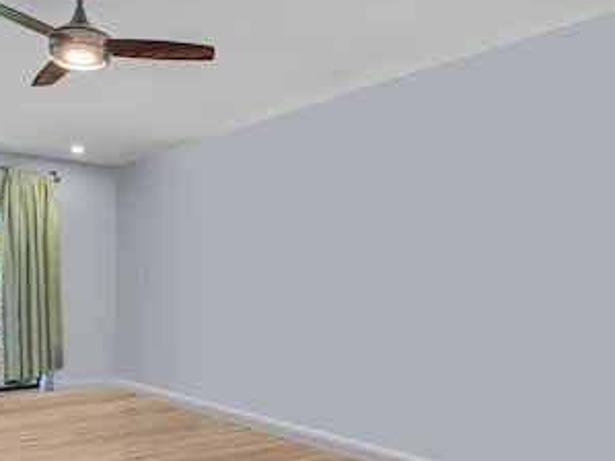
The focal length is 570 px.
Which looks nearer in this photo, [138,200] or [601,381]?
[601,381]

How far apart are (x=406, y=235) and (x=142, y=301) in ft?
9.09

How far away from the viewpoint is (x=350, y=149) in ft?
12.0

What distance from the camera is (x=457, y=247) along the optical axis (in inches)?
122

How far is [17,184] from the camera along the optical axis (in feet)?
15.5

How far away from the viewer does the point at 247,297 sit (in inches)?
164

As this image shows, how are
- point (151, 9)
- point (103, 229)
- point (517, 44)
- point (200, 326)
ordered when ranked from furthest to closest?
point (103, 229), point (200, 326), point (517, 44), point (151, 9)

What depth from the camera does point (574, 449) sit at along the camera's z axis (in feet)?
8.58

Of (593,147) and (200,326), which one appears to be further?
(200,326)

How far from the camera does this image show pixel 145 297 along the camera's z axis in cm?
506

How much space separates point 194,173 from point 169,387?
1.83 metres

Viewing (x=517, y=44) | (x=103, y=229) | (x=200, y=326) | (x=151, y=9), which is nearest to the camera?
(x=151, y=9)

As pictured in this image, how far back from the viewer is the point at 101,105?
12.0 ft

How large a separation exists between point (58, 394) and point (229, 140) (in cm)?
267

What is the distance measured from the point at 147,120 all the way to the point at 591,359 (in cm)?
305

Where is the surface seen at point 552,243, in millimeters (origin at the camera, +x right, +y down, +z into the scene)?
(1088, 74, 2781)

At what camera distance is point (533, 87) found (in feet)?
9.62

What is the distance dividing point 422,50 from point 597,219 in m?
1.15

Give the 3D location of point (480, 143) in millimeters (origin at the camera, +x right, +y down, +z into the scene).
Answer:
(843, -425, 3074)

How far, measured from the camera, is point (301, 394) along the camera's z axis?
3.74 metres

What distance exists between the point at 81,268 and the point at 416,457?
11.7 ft

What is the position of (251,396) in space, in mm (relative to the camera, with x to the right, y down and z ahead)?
(-416, 1205, 4052)

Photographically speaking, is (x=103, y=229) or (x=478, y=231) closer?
(x=478, y=231)
